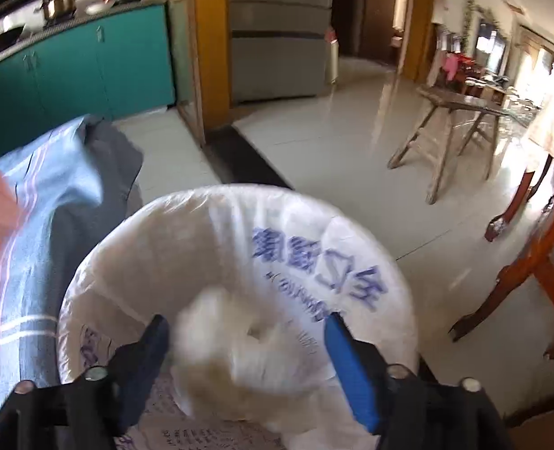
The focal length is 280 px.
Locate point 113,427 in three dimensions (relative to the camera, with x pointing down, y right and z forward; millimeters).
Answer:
(57, -45, 52)

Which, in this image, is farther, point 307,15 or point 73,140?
point 307,15

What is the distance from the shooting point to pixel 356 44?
3.760m

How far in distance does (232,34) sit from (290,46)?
39.8 cm

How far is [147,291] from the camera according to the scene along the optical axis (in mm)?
262

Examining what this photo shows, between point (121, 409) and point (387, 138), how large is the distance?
5.739 feet

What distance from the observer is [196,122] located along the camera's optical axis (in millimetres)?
1268

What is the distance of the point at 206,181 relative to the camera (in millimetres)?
1090

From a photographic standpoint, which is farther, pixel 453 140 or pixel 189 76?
pixel 453 140

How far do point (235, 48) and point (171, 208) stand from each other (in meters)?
1.527

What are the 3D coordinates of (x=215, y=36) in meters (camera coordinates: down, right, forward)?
(-0.897, -0.258, 1.059)

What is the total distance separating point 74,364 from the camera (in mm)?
137

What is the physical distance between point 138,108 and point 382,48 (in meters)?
4.323

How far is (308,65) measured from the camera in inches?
66.38

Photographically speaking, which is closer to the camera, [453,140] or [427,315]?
[427,315]

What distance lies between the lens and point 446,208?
3.633 ft

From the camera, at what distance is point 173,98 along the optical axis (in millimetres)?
1599

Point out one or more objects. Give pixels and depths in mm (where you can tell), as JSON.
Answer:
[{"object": "stool", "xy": [442, 154], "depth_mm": 976}, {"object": "wooden chair", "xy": [552, 271]}]
